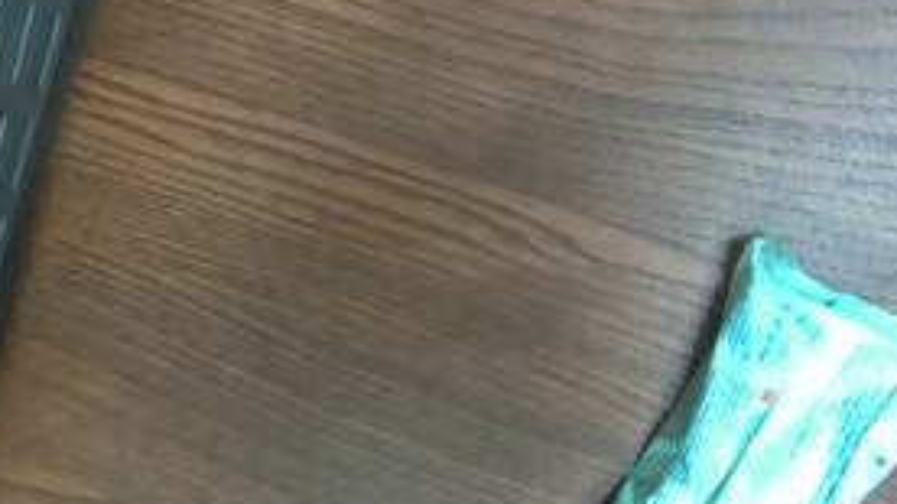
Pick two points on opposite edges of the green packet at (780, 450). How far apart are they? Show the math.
Real span ~ 6.6 cm
Opposite edges: (678, 397), (865, 495)
Span in the image = sqrt((865 - 678)**2 + (495 - 397)**2) = 211 px
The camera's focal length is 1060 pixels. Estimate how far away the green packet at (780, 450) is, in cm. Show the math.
Depth = focal length * real span / span in the image = 1060 * 6.6 / 211 = 33.2 cm
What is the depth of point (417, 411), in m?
0.387
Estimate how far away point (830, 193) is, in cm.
34.6
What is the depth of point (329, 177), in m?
0.387
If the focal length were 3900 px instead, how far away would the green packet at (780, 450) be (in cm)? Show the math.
Depth = focal length * real span / span in the image = 3900 * 6.6 / 211 = 122.0 cm
